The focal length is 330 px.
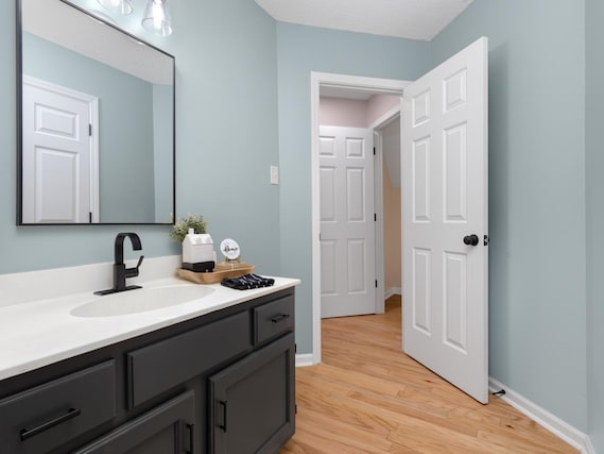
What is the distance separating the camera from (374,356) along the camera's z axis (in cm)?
243

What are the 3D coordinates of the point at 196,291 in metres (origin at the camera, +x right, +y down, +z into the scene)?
(-0.42, 0.26, 1.31)

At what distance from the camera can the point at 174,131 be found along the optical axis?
1576 millimetres

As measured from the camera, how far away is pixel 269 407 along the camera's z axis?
1286 millimetres

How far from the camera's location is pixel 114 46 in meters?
1.33

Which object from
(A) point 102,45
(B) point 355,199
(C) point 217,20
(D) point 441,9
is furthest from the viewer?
(B) point 355,199

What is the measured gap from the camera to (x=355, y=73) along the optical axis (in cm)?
234

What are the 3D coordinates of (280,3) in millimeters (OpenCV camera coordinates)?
(-133, -1408, 2056)

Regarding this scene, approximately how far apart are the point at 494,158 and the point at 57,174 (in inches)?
84.3

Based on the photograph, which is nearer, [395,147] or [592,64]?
[592,64]

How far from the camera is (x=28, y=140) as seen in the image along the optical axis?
1.08m

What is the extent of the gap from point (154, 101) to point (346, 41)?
150cm

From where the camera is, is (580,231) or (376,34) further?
(376,34)

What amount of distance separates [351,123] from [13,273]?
3.40 m

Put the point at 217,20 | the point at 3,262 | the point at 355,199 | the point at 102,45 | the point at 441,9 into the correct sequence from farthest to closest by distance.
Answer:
1. the point at 355,199
2. the point at 441,9
3. the point at 217,20
4. the point at 102,45
5. the point at 3,262

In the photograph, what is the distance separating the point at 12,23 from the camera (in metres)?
1.04

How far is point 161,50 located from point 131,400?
1.44 m

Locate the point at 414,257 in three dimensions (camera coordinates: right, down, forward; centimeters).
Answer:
(81, 22, 234)

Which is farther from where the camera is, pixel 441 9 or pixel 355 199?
pixel 355 199

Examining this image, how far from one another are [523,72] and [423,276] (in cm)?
132

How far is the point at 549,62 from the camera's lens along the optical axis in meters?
1.55

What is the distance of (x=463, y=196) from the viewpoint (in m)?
1.88

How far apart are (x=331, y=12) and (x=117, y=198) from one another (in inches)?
70.0
